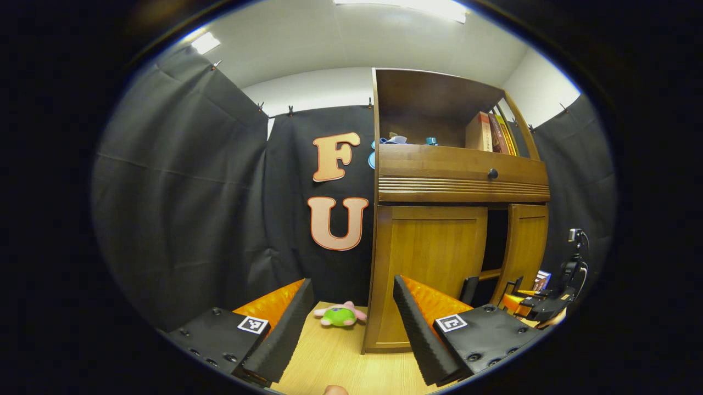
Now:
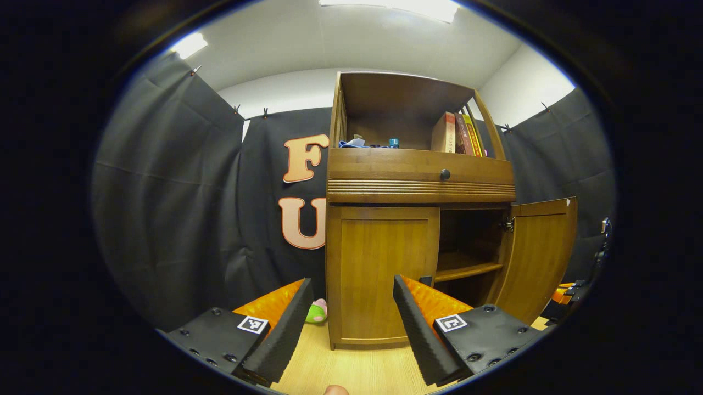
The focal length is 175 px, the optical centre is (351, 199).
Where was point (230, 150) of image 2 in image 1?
[255, 147]
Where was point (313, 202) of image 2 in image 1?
[345, 201]
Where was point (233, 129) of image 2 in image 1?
[258, 127]
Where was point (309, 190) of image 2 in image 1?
[340, 190]
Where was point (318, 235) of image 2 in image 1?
[350, 236]
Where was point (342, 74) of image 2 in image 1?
[378, 71]
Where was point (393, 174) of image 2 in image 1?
[445, 172]
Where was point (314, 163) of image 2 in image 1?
[345, 162]
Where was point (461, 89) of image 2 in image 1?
[491, 88]
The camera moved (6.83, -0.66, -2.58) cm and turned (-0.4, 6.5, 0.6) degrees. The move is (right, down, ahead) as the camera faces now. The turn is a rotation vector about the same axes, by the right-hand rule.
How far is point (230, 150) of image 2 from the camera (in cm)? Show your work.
In image 1: (255, 147)
Lens distortion: too large to triangulate
Depth by eye ≈ 84.0 cm
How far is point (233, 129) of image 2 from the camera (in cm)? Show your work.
In image 1: (258, 127)
Lens distortion: too large to triangulate
Depth by eye ≈ 86.0 cm
